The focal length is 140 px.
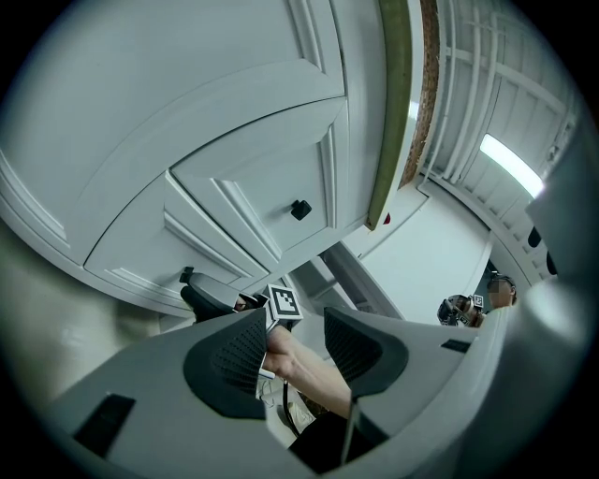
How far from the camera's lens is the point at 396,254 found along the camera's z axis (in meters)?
1.371

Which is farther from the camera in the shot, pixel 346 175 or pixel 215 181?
pixel 346 175

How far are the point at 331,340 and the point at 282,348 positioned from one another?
0.461ft

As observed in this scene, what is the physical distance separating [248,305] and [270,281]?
16.7cm

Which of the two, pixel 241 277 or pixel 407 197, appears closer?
pixel 241 277

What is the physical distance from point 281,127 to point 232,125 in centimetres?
5.3

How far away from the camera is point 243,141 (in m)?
0.129

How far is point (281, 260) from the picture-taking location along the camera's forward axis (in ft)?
1.077

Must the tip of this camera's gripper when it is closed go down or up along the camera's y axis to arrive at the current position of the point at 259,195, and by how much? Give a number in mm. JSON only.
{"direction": "up", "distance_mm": 112}

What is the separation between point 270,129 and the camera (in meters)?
0.131

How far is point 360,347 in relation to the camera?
0.184ft

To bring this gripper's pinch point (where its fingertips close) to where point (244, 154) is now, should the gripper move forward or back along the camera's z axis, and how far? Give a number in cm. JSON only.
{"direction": "forward", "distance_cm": 3.0}

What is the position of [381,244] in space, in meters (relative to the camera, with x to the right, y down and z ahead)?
(0.952, 0.074, 1.461)

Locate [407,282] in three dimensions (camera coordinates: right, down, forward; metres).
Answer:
(1.131, 0.452, 1.198)

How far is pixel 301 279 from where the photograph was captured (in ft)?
4.198

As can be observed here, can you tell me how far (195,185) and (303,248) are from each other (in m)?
0.258

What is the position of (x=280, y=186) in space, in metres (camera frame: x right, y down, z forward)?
(-0.024, -0.073, 0.191)

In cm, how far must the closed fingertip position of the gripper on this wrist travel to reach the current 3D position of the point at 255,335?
4.8

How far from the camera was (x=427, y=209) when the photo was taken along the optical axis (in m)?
1.594

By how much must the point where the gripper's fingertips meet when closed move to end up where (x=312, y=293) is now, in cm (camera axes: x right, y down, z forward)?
(12.3, 44.0, 109.5)

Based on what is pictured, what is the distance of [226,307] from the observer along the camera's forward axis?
17.9 centimetres

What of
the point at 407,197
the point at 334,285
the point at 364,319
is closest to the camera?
the point at 364,319

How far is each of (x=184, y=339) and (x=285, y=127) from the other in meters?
0.197

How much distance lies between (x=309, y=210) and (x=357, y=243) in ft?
4.751

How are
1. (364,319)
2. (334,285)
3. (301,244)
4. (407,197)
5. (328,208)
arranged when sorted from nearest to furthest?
(364,319) → (328,208) → (301,244) → (334,285) → (407,197)

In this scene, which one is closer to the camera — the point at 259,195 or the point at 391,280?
the point at 259,195

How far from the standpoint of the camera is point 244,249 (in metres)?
0.246
